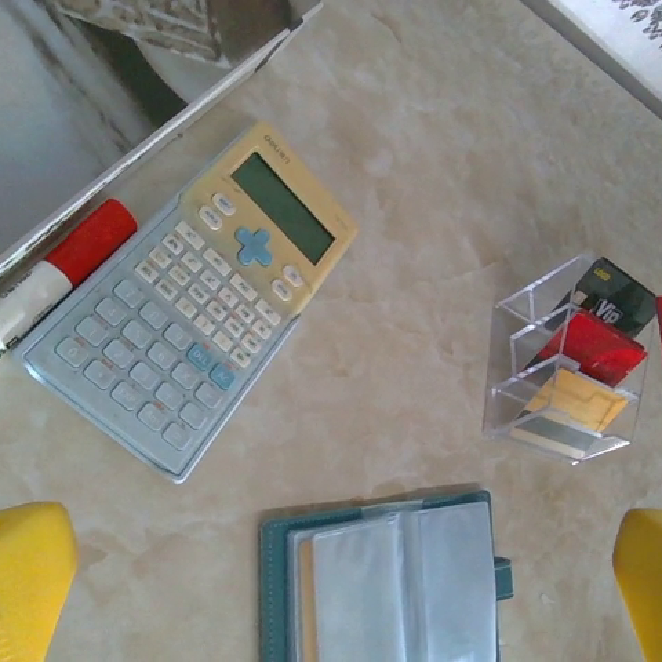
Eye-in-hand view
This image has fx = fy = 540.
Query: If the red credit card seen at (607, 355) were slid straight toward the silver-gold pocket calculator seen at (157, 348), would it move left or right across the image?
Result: left
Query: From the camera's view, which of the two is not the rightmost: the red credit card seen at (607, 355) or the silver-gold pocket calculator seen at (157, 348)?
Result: the silver-gold pocket calculator
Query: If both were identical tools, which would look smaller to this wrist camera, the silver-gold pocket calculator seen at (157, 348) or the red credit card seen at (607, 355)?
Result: the red credit card
